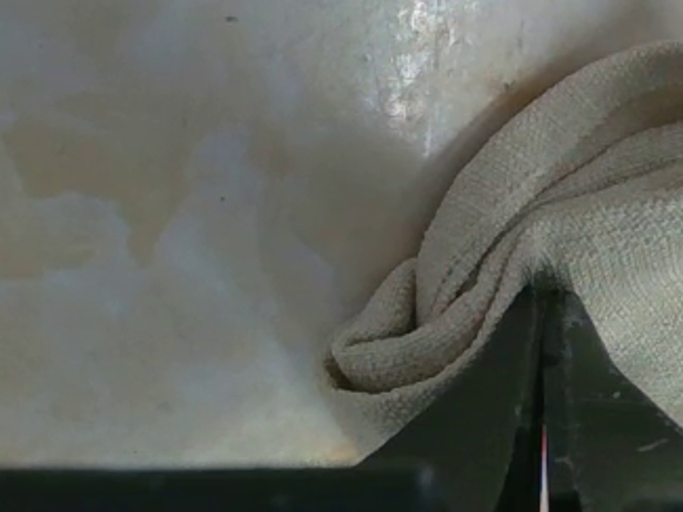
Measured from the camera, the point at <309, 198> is 13.5 cm away.
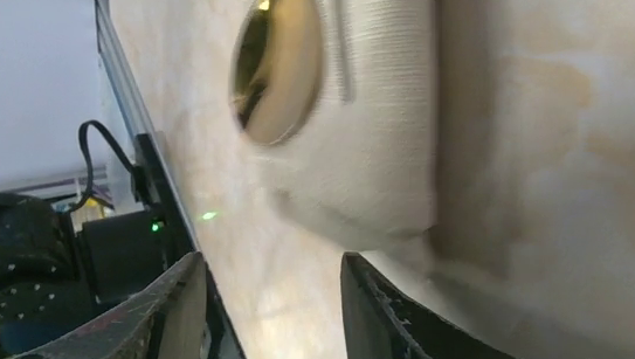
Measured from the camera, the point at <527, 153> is 10.1 cm away.
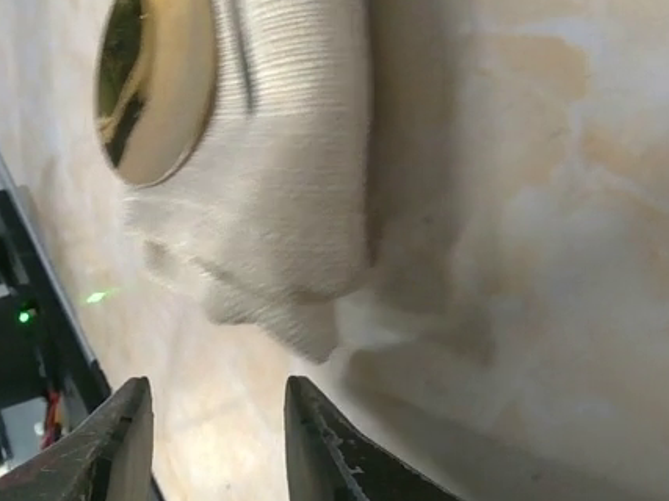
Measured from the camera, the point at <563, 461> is 10.2 cm away.
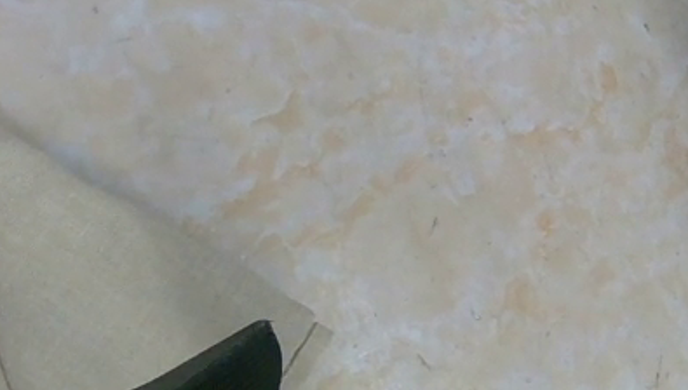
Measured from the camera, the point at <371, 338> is 36.3 cm away.
